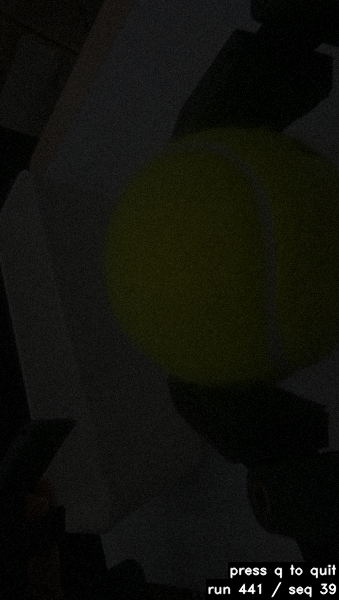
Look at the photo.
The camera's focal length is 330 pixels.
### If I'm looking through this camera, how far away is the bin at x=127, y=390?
Roughly 23.6cm.

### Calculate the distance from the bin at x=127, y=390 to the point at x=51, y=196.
Roughly 16.9cm.

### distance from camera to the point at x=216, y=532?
Roughly 26.1cm.

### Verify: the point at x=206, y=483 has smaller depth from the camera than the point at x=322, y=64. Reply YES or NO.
NO.

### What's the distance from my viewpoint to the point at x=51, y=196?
Roughly 27.2cm.

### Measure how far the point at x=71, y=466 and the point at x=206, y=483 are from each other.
Roughly 11.3cm.

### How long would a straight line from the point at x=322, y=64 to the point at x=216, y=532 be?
Roughly 30.2cm.

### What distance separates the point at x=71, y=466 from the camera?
Roughly 27.5cm.

